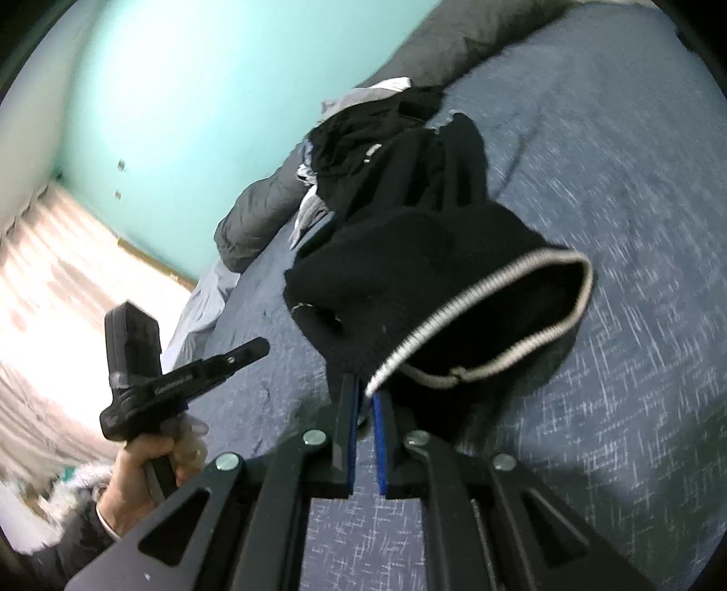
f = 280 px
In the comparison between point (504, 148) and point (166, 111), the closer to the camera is point (504, 148).
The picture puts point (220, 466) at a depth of 63 millimetres.
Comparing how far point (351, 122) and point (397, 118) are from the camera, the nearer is point (397, 118).
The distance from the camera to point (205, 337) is 1087 millimetres.
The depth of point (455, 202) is 244 millimetres.
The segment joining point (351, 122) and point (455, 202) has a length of 561 millimetres.
